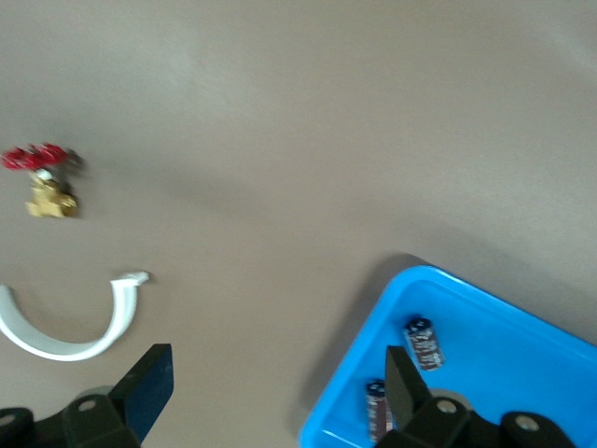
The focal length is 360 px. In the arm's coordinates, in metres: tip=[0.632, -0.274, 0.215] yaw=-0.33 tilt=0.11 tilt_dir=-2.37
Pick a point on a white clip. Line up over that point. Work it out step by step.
White clip: pixel (17, 329)
Where the gripper would land: (301, 248)
Offset right in the image ≈ -0.327 m
Offset up in the image ≈ -0.092 m
Image right, in the arm's axes = (cos(yaw), sin(yaw)) = (cos(-0.33), sin(-0.33)) = (0.946, -0.324)
Image up, in the arm's axes = (-sin(yaw), cos(yaw)) = (0.324, 0.946)
Move = offset right × image right + offset up × image up = -0.327 × (0.946, -0.324) + (-0.092) × (0.324, 0.946) = (-0.339, 0.019) m
Target = tip + move = (0.632, -0.274) + (-0.339, 0.019) = (0.293, -0.255) m
Distance to move = √((-0.339)² + 0.019²) = 0.340 m
Lined up before moving (within 0.02 m)? 0.340 ≥ 0.02, so no
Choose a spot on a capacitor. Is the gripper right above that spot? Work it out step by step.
Capacitor: pixel (420, 333)
Where the gripper would land: (301, 248)
Offset right in the image ≈ 0.118 m
Offset up in the image ≈ -0.078 m
Image right, in the arm's axes = (cos(yaw), sin(yaw)) = (cos(-0.33), sin(-0.33)) = (0.946, -0.324)
Image up, in the arm's axes = (-sin(yaw), cos(yaw)) = (0.324, 0.946)
Move = offset right × image right + offset up × image up = 0.118 × (0.946, -0.324) + (-0.078) × (0.324, 0.946) = (0.086, -0.112) m
Target = tip + move = (0.632, -0.274) + (0.086, -0.112) = (0.718, -0.386) m
Distance to move = √(0.086² + (-0.112)²) = 0.141 m
Lined up (within 0.02 m)? 0.141 ≥ 0.02, so no
